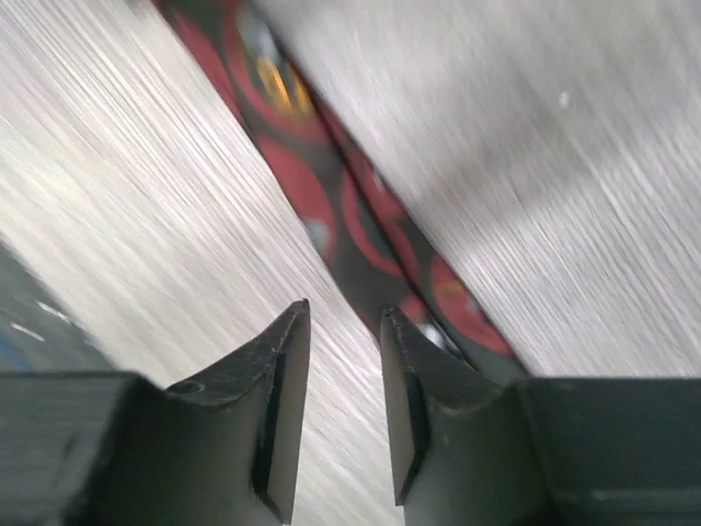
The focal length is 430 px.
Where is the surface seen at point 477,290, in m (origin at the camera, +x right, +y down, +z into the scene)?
(0.062, 0.014, 0.213)

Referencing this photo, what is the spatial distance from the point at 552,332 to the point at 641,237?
0.195ft

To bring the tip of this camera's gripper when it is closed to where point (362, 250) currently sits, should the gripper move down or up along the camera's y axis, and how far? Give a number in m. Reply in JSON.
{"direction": "up", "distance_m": 0.024}

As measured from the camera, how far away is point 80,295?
25.8cm

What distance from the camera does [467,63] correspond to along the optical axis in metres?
0.18

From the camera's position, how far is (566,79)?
177 mm

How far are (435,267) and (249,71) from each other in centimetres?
12.6

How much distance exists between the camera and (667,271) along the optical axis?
194 millimetres

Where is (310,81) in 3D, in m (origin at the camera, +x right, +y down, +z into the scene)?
(-0.019, -0.082, 0.195)

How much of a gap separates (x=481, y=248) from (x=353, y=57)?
10.5 centimetres

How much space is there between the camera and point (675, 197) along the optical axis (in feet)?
0.60

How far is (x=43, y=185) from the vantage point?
23.7cm

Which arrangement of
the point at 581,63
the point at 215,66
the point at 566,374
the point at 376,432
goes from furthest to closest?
the point at 376,432 → the point at 566,374 → the point at 215,66 → the point at 581,63

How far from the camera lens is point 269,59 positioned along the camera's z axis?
188mm

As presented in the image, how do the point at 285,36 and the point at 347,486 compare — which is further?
the point at 347,486

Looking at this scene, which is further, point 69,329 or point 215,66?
point 69,329

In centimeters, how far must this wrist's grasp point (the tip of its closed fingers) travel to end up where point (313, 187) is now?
8.2

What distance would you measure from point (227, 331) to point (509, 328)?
155mm

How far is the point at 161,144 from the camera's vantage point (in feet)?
0.71

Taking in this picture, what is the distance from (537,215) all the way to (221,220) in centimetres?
15.6

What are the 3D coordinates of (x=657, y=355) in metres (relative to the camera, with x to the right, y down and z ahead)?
(0.149, 0.046, 0.207)

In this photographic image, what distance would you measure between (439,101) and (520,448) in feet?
0.58

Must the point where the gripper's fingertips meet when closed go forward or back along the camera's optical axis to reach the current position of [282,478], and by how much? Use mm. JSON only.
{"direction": "back", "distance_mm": 63}

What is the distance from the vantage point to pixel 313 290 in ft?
0.75

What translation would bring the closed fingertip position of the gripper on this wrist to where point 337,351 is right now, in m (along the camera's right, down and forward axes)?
(-0.005, 0.031, 0.090)

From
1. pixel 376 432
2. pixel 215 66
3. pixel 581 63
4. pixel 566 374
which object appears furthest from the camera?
pixel 376 432

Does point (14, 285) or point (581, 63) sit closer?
point (581, 63)
